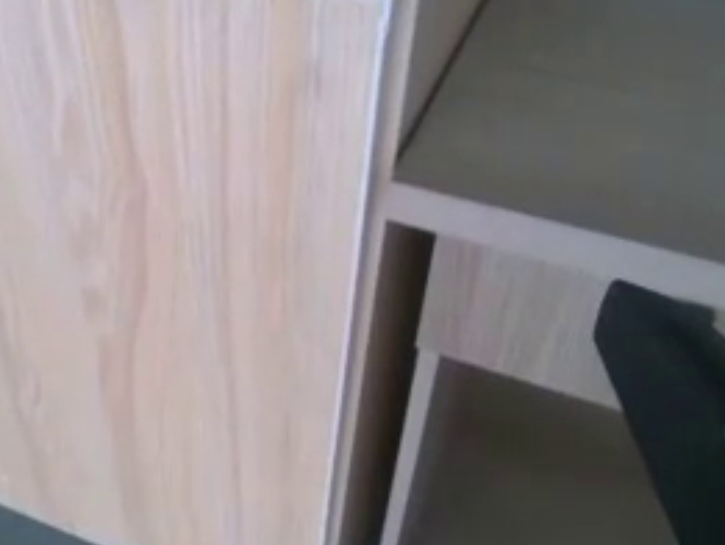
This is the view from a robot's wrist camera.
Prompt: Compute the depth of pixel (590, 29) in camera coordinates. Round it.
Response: I'd estimate 65 cm.

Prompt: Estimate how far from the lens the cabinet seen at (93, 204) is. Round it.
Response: Close to 61 cm.

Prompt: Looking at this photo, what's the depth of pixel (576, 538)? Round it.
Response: It's 102 cm away.

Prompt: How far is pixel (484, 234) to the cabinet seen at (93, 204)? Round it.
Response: Close to 26 cm.

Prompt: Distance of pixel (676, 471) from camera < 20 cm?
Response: Yes.

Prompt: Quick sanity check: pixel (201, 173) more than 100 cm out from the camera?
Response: No.

